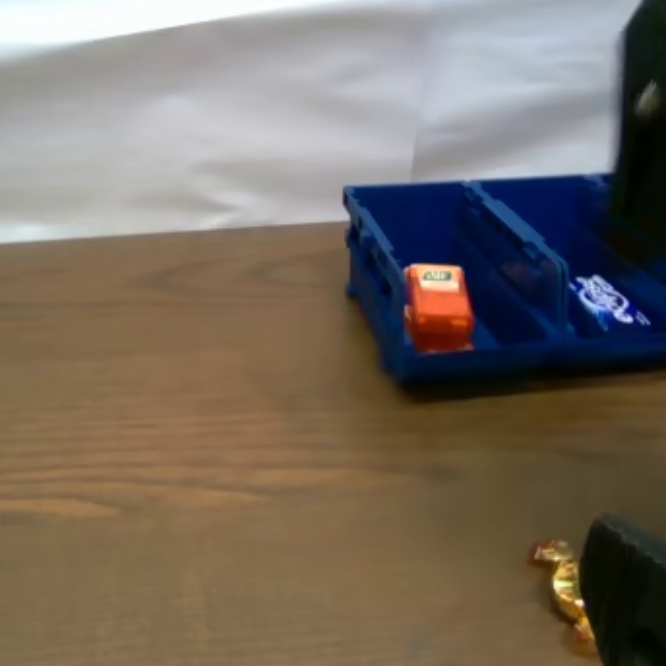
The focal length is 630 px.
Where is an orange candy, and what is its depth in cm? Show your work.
Position in the image: (434, 304)
Edges: (404, 309), (468, 306)
Apparent span = √((468 − 404)² + (309 − 306)²) = 64 px
Real span ≈ 4.1 cm
Depth = focal length × real span ÷ apparent span = 630 × 4.1 ÷ 64 = 40.4 cm
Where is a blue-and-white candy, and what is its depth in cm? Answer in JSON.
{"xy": [608, 299], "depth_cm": 44.1}
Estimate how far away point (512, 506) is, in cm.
32.0
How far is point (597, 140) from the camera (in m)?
0.614
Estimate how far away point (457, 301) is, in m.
0.409
